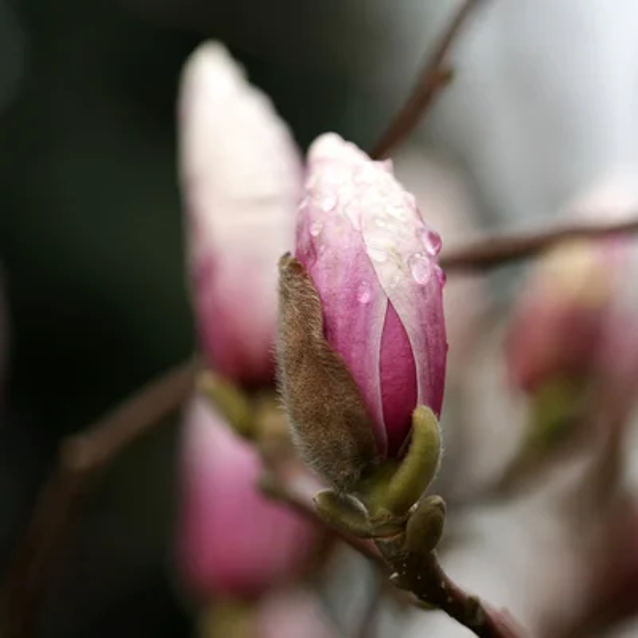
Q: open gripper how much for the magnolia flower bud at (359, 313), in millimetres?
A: 21 mm
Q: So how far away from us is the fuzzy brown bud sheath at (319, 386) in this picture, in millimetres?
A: 227 mm
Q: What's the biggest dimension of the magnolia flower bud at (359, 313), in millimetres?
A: 43 mm
